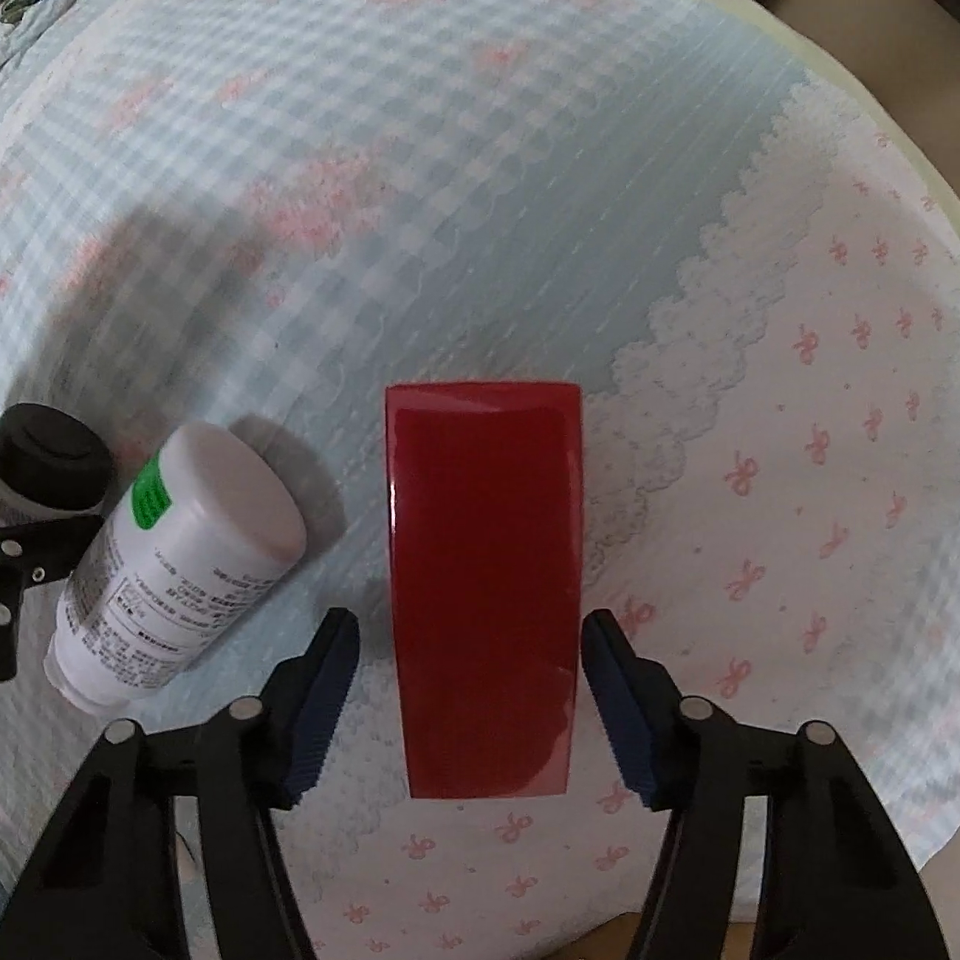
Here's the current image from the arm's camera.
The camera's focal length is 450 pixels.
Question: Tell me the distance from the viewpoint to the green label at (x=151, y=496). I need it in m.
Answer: Approximately 0.088 m

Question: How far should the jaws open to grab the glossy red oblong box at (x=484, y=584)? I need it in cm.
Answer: Approximately 4.0 cm

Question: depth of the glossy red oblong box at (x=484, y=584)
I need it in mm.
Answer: Approximately 92 mm

